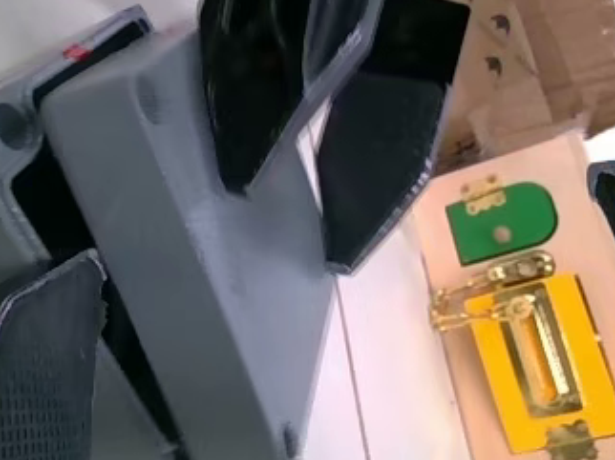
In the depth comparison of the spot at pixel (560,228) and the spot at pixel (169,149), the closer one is the spot at pixel (169,149).
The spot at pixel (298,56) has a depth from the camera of 10 centimeters.
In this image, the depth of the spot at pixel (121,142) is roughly 10 centimeters.
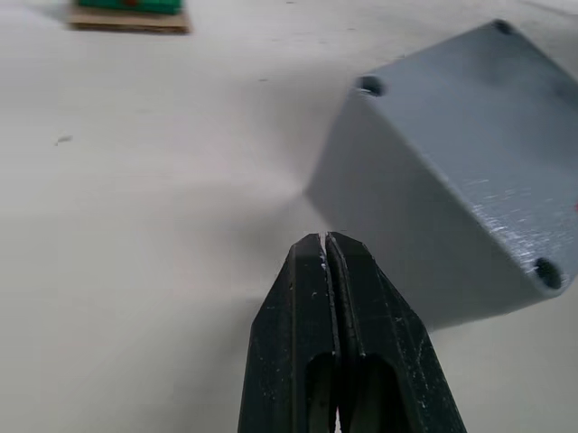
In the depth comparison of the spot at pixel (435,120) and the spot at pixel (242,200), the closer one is the spot at pixel (435,120).
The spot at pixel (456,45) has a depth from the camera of 11 centimeters.
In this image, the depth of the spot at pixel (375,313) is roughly 6 centimeters.
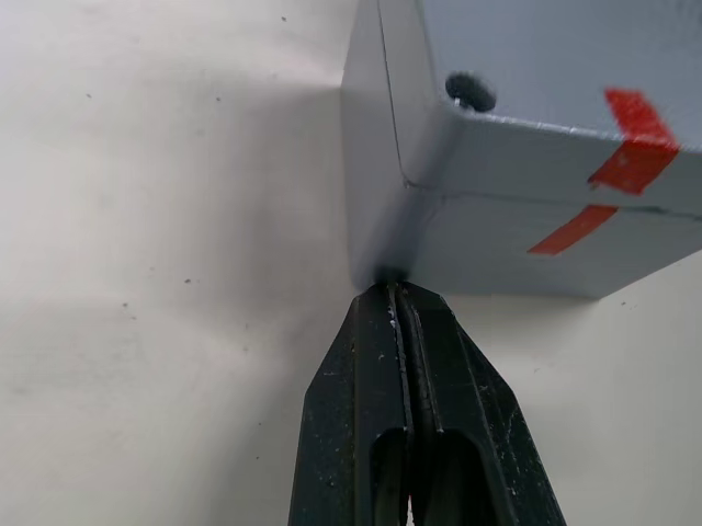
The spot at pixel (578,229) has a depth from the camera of 8 centimeters.
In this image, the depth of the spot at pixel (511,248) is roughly 8 centimeters.
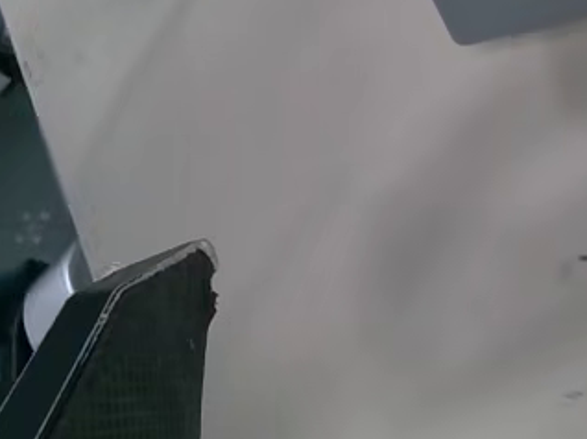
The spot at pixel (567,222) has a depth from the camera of 16 centimeters.
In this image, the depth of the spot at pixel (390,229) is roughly 18 centimeters.
